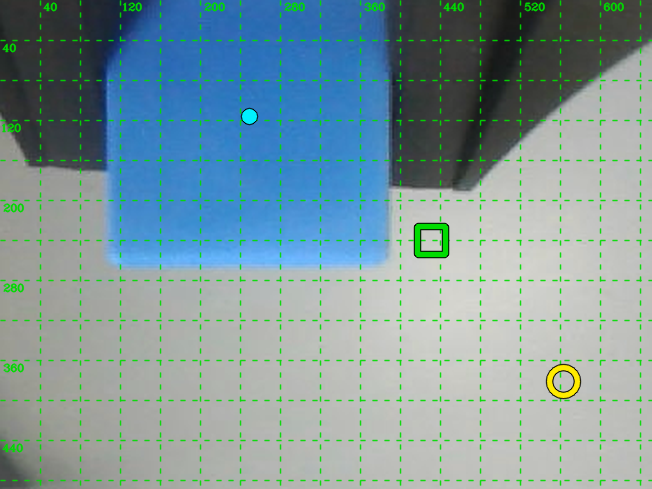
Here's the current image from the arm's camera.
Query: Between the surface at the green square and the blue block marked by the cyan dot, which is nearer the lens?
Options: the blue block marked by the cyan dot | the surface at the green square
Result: the blue block marked by the cyan dot
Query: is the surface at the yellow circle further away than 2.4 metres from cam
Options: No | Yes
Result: No
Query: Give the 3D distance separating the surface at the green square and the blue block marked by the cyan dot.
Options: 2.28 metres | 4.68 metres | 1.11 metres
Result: 1.11 metres
